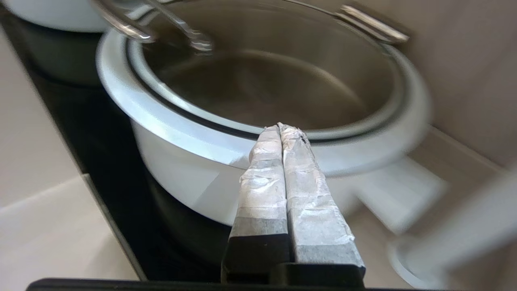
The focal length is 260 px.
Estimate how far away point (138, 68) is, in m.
0.221
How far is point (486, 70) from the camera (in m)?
0.319
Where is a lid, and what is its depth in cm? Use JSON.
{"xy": [297, 71], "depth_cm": 43.6}
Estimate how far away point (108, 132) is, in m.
0.334
